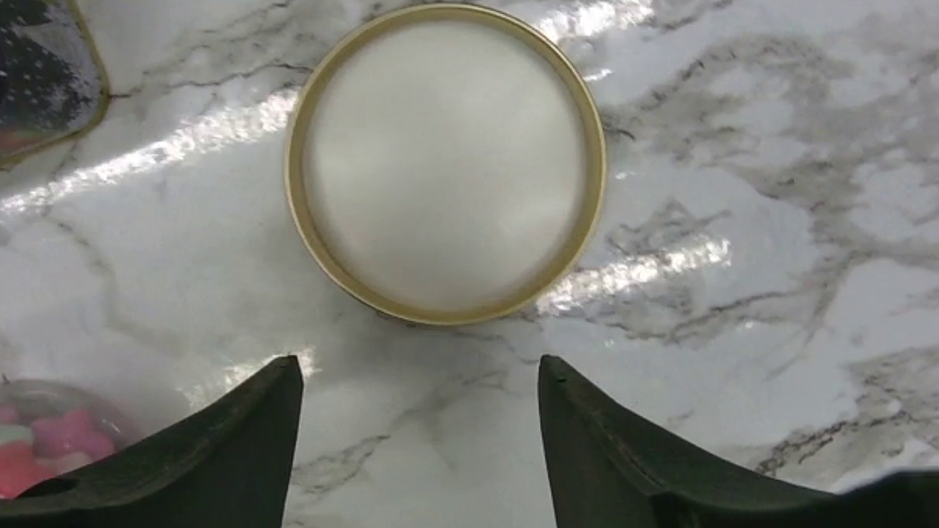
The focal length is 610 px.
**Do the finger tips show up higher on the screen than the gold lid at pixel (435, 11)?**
No

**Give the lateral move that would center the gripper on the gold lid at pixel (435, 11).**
Right: 0.004m

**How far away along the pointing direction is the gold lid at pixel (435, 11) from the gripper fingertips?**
Roughly 0.081m

